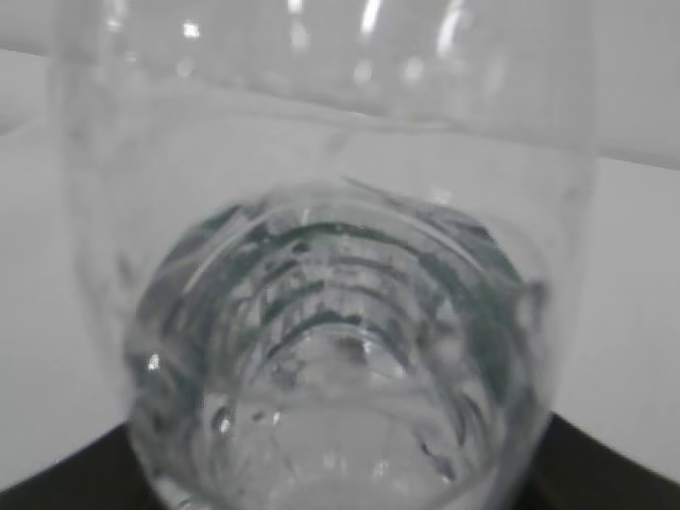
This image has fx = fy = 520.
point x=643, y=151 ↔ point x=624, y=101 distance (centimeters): 5.0
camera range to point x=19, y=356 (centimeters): 24.9
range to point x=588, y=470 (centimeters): 6.5
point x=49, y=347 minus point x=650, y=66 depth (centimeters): -15.0
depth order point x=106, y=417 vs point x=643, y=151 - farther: point x=643, y=151
